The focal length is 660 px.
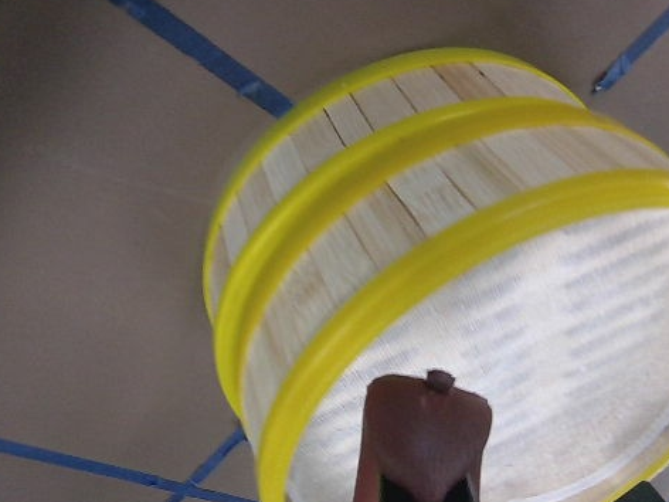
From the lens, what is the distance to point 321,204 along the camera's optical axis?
0.24 meters

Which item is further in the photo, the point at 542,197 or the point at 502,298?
the point at 502,298

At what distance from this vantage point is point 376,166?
0.23 m

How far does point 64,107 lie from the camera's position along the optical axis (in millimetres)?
264

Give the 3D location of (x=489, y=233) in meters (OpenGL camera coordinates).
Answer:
(0.046, 0.005, -0.191)

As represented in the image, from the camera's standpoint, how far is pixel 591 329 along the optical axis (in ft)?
0.95

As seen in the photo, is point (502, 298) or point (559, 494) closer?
point (502, 298)

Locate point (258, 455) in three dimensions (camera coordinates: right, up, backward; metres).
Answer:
(-0.026, -0.071, -0.228)

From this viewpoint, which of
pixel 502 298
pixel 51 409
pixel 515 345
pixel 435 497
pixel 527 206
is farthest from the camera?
pixel 51 409

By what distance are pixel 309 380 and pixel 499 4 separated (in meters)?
0.18

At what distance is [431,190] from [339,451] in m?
0.12

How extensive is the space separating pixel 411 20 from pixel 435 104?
0.05 metres

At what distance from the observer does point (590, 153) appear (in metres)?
0.21

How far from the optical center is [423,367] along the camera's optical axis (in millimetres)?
273

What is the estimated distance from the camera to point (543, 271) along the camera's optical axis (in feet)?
0.85

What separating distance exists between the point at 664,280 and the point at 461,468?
0.17m

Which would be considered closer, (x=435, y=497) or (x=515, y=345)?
(x=435, y=497)

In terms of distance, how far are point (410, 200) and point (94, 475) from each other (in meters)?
0.28

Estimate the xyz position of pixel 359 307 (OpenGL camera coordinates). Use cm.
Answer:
(0.8, -1.7, -19.7)

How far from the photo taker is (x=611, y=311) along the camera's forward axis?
0.28 metres

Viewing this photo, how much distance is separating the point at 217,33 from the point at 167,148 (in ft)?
0.17

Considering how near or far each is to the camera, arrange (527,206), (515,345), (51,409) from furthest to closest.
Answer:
1. (51,409)
2. (515,345)
3. (527,206)

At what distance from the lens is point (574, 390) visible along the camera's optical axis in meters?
0.31
